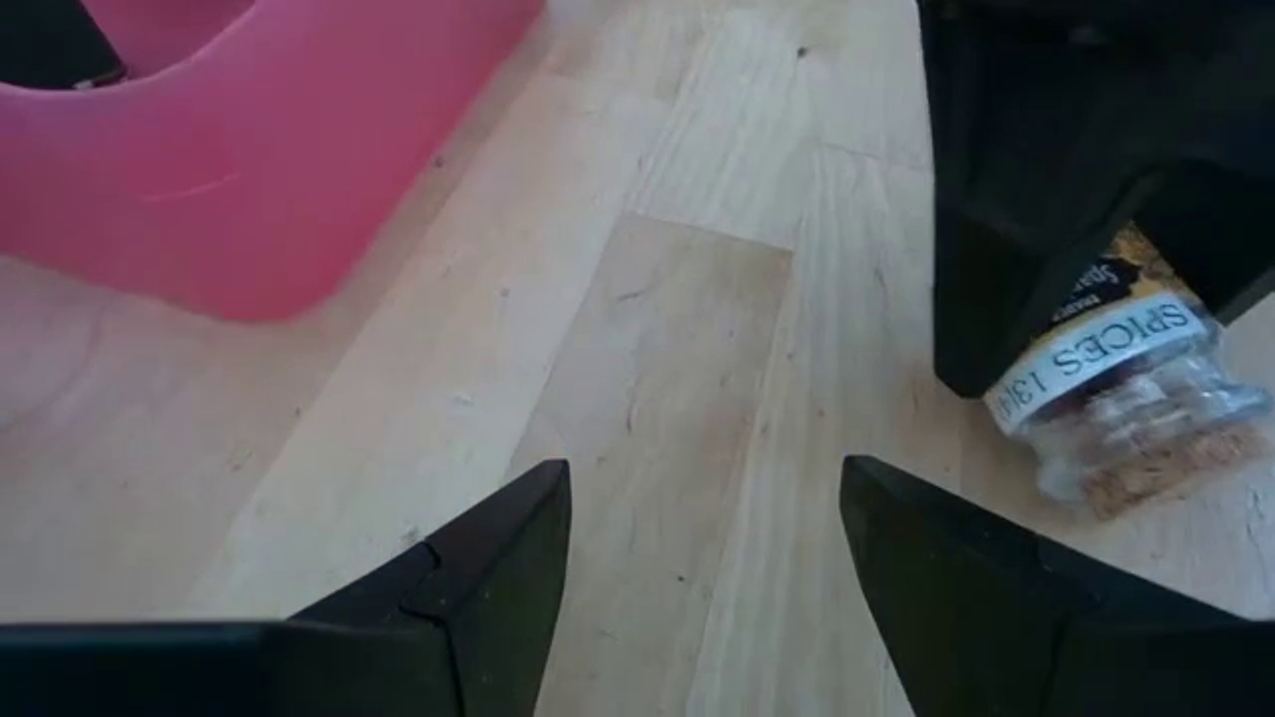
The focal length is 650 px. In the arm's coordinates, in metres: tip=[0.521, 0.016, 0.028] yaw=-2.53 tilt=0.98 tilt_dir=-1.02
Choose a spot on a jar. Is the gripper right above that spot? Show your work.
Jar: at (1126, 399)
Where the gripper would land: (684, 532)
Gap right in the image: about 0.075 m
Gap up in the image: about 0.012 m
Image right, in the arm's axes = (cos(yaw), sin(yaw)) = (cos(-2.53), sin(-2.53)) = (-0.819, -0.574)
Image up, in the arm's axes = (-sin(yaw), cos(yaw)) = (0.574, -0.819)
Move = gap right * image right + gap up * image up = 0.075 * (-0.819, -0.574) + 0.012 * (0.574, -0.819) = (-0.055, -0.053) m
Target = tip + move = (0.521, 0.016) + (-0.055, -0.053) = (0.466, -0.037) m
Length of the move = sqrt((-0.055)^2 + (-0.053)^2) = 0.076 m
Lined up (within 0.02 m)? 0.076 >= 0.02, so no
